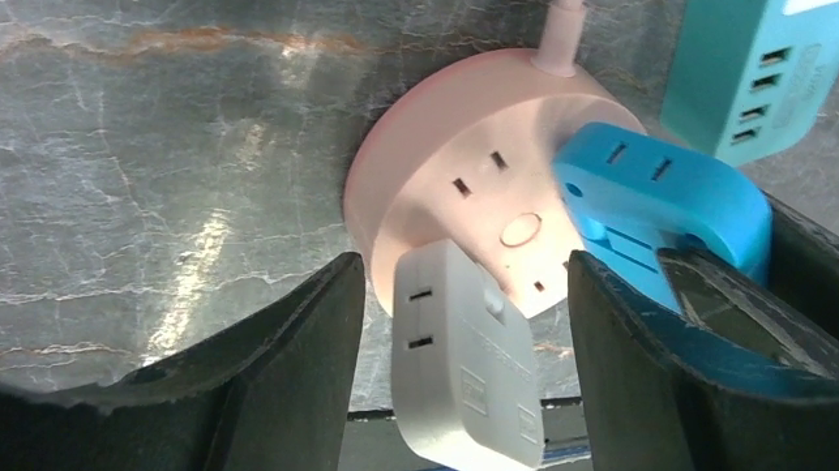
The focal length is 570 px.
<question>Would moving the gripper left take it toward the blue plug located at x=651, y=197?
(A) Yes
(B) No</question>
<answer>(B)</answer>
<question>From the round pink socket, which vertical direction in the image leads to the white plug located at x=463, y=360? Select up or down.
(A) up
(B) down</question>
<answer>(B)</answer>
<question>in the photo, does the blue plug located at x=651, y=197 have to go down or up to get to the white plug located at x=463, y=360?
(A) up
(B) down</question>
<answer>(B)</answer>
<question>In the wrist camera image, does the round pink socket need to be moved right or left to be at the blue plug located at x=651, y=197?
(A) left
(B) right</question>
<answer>(B)</answer>
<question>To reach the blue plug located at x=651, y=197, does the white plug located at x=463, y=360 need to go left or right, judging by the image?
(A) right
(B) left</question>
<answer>(A)</answer>
